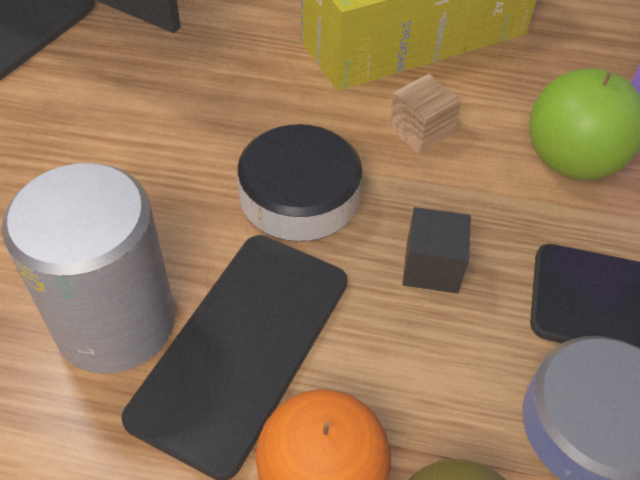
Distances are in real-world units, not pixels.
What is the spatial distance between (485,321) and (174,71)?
32.7 cm

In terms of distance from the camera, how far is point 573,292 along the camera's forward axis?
47.2 centimetres

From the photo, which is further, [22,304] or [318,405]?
[22,304]

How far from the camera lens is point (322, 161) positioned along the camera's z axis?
1.636 feet

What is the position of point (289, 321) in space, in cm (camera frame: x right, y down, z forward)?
(-1.9, 5.0, 45.3)

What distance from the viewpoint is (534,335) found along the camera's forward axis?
0.46m

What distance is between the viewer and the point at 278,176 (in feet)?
1.60

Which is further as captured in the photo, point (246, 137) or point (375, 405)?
point (246, 137)

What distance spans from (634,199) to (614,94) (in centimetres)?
8.5

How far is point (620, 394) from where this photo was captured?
0.40m

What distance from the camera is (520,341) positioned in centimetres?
45.8

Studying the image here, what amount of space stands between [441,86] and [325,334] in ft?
0.71

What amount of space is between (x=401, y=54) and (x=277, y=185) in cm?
18.7

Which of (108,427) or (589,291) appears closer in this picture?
(108,427)

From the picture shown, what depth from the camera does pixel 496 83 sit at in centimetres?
60.9

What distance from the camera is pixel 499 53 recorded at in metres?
0.63

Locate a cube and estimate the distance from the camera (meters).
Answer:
[437,250], 0.453 meters

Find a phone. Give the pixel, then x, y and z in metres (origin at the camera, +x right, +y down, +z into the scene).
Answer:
[235, 357], at (-0.050, 0.070, 0.436)

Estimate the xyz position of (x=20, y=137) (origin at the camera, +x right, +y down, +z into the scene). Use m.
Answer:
(-0.226, -0.077, 0.556)
